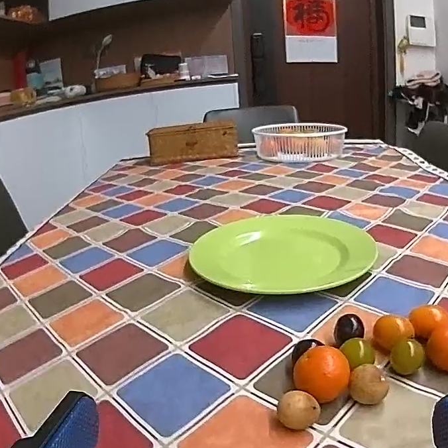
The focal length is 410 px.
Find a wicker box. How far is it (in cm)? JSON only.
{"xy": [198, 141], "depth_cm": 110.4}
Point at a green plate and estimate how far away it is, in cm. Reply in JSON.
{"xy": [268, 255], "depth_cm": 50.5}
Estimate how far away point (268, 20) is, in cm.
222.3
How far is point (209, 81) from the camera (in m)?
1.980
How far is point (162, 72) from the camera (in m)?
2.059
